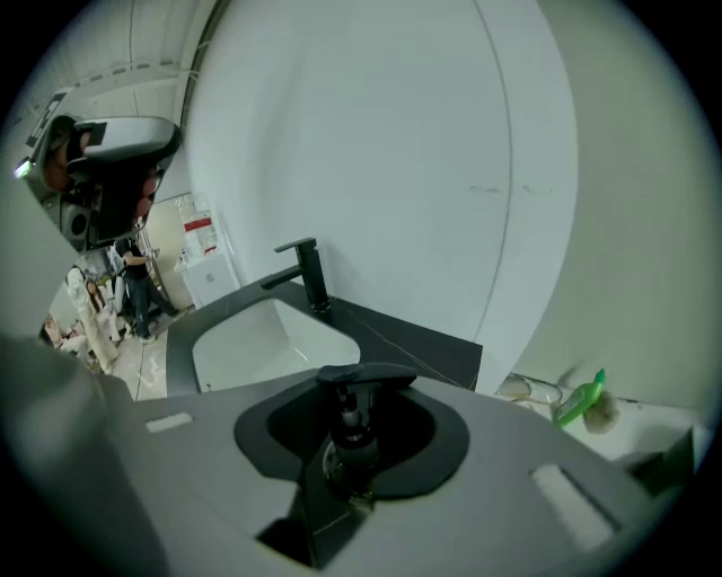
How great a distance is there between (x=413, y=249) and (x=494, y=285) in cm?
14.9

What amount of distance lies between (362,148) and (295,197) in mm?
244

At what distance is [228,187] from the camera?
0.714m

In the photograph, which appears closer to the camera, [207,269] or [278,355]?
[278,355]

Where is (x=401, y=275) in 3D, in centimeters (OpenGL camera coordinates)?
(8.0, 2.0, -33.1)

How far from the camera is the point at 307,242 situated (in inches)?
14.88

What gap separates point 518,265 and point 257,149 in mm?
756

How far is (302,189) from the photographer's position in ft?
1.273

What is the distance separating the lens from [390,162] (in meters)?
0.245

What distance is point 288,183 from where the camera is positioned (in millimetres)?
412

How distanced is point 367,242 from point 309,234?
0.189 m

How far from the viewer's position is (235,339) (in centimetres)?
45.0

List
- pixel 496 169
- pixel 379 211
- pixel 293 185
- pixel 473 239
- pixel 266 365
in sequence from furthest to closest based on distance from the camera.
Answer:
1. pixel 266 365
2. pixel 293 185
3. pixel 379 211
4. pixel 473 239
5. pixel 496 169

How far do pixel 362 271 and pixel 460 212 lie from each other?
233 mm

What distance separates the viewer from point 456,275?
0.264 metres

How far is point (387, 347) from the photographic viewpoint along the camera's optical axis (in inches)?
12.35

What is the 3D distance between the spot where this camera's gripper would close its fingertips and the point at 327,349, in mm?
328

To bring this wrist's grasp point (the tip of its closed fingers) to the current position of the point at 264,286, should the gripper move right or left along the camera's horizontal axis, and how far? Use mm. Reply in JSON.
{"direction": "left", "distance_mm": 204}

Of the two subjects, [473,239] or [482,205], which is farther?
[473,239]

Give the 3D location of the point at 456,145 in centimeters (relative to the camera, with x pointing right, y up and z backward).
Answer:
(13.2, 19.4, -17.8)

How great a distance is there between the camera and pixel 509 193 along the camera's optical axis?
0.166 meters

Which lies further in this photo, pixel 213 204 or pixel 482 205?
pixel 213 204

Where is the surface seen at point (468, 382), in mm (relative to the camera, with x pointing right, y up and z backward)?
(171, -154, -222)

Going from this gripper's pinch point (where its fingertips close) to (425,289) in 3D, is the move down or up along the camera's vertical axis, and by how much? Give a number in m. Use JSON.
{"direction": "up", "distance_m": 0.046}

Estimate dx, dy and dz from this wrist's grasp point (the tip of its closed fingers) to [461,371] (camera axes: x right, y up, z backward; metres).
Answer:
(0.176, -0.090, -0.136)

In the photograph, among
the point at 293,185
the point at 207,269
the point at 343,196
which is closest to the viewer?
the point at 343,196

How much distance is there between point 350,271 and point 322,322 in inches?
5.67
